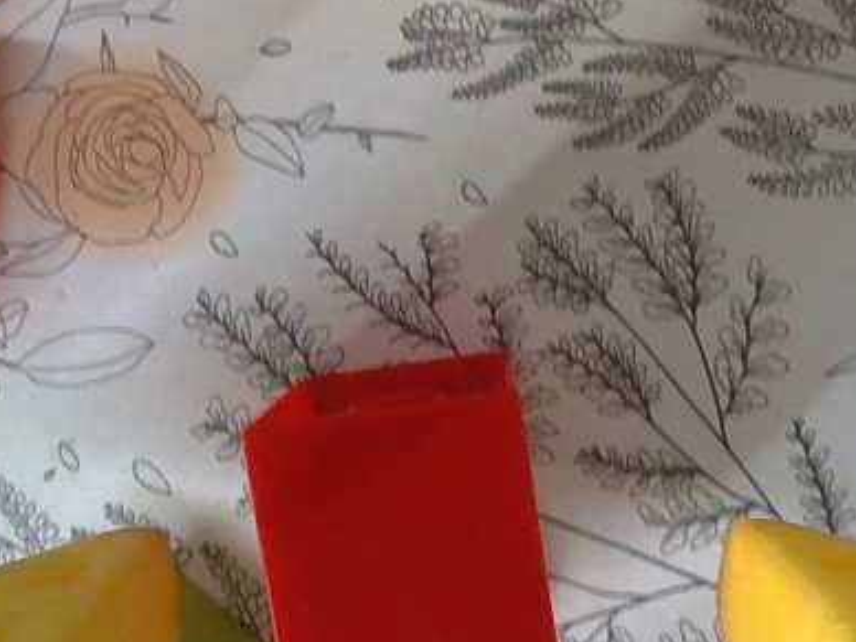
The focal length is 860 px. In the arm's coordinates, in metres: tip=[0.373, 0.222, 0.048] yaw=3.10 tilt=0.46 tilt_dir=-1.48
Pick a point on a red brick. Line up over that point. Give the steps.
Red brick: pixel (404, 561)
Going straight down, the gripper lands at: (449, 568)
Gap right in the picture: about -0.005 m
Gap up in the picture: about 0.001 m
Picture right, in the arm's axes = (cos(yaw), sin(yaw)) = (cos(3.10), sin(3.10)) = (-0.999, 0.042)
Picture up, in the arm's axes = (-sin(yaw), cos(yaw)) = (-0.042, -0.999)
Move = gap right * picture right + gap up * picture up = -0.005 * (-0.999, 0.042) + 0.001 * (-0.042, -0.999) = (0.005, -0.001) m
Goal = tip + move = (0.373, 0.222) + (0.005, -0.001) = (0.378, 0.221) m
Length of the move = sqrt(0.005^2 + (-0.001)^2) = 0.005 m
Lined up before the move (within 0.02 m)? 0.005 < 0.02, so yes
